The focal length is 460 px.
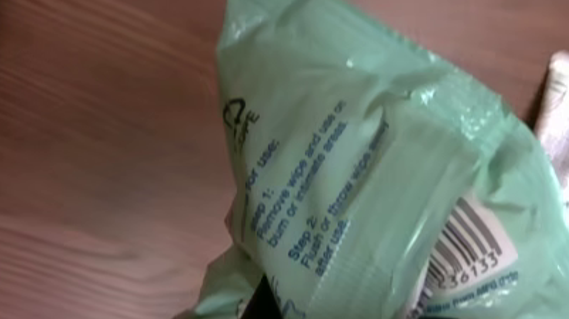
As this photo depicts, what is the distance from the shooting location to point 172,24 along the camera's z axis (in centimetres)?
32.7

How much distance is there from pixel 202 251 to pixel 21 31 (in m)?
0.20

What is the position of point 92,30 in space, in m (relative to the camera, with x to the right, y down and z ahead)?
(-0.131, -0.089, 0.327)

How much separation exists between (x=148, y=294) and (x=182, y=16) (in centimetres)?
21.0

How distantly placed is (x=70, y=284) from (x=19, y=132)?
0.12 metres

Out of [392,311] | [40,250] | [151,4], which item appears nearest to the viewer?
[392,311]

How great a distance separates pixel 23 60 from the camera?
0.33 m

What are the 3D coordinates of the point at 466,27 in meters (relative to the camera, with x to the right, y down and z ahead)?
(0.138, -0.100, 0.331)

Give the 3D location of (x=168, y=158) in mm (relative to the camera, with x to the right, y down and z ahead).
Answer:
(-83, -2, 349)

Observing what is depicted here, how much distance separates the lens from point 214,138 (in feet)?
1.14

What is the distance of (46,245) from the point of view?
0.36 m

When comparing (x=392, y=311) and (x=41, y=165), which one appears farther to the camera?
(x=41, y=165)

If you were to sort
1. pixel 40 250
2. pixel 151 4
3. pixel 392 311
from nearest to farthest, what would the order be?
pixel 392 311
pixel 151 4
pixel 40 250

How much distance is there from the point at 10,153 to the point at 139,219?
0.10 metres

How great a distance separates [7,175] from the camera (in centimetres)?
34.9

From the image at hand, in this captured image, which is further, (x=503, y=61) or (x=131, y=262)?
(x=131, y=262)

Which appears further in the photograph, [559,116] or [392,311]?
[559,116]

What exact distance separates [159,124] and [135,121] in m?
0.02

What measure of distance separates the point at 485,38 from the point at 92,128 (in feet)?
0.97

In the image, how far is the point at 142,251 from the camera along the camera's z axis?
36.5 centimetres

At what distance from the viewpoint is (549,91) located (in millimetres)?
333

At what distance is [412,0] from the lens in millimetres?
326

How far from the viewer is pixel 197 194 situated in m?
0.36
